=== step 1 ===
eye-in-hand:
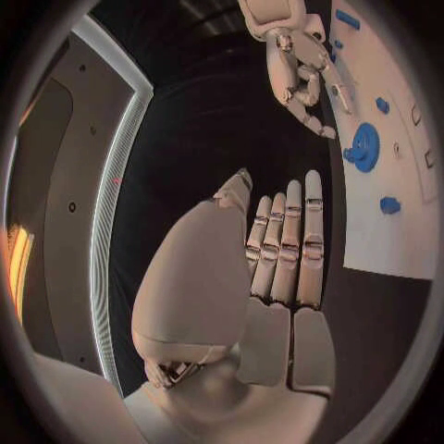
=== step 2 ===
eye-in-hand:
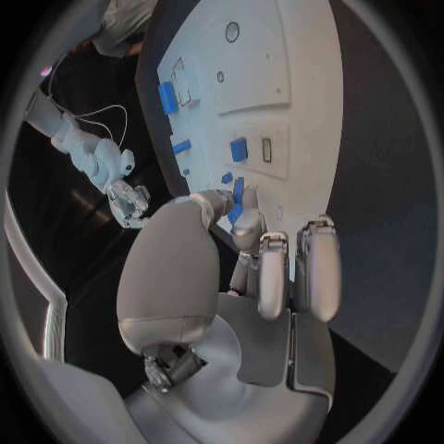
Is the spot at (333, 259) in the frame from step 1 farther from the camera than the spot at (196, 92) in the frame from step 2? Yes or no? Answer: Yes
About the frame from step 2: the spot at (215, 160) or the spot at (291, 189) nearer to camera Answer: The spot at (291, 189)
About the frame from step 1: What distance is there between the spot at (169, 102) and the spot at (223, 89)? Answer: 25 inches
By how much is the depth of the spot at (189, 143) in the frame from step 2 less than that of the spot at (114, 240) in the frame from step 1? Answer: 26 inches
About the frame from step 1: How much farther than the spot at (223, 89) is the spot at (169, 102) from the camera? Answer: 10 inches
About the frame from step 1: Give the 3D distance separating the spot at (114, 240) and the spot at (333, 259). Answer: 56 inches
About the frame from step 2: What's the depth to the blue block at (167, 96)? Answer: 8 inches
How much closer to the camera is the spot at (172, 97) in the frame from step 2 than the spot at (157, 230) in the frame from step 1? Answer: 19 inches
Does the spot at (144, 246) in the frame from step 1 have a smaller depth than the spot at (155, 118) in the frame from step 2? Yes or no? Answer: No
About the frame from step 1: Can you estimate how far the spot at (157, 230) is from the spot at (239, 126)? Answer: 27 inches
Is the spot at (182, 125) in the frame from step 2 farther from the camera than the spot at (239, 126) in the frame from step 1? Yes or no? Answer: No
